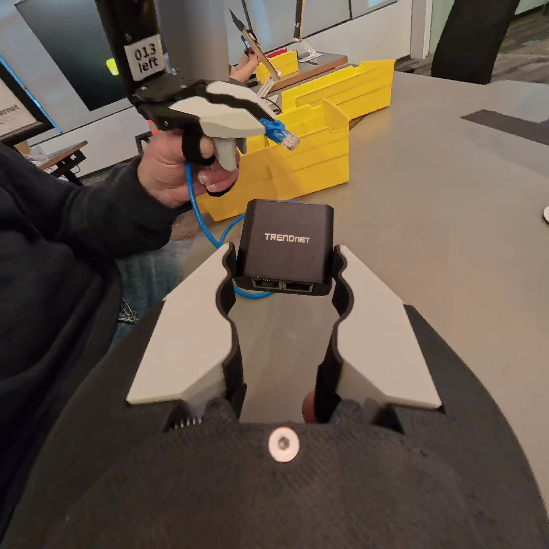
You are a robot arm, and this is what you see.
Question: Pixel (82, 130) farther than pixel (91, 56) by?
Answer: around 1.40 meters

